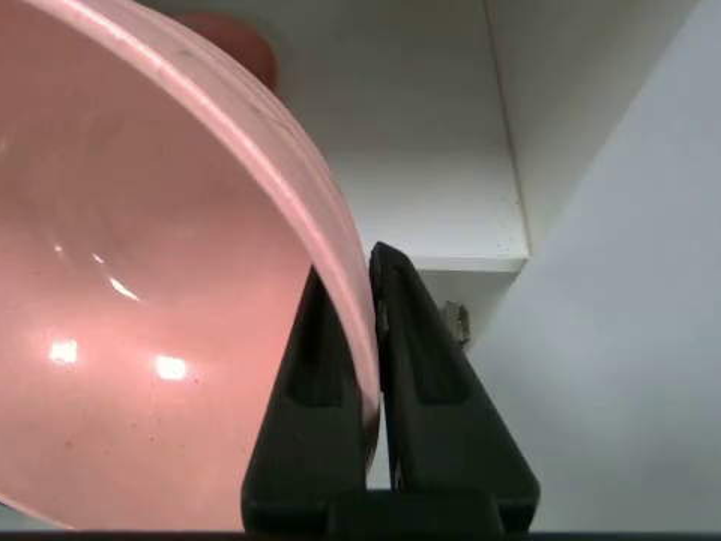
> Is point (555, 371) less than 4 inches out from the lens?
No.
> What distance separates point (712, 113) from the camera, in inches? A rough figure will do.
~5 inches.
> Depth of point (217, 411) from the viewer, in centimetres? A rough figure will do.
~16 centimetres.
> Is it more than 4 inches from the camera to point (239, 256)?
Yes.
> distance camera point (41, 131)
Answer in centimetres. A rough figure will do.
~13 centimetres.
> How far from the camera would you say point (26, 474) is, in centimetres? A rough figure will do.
~14 centimetres.
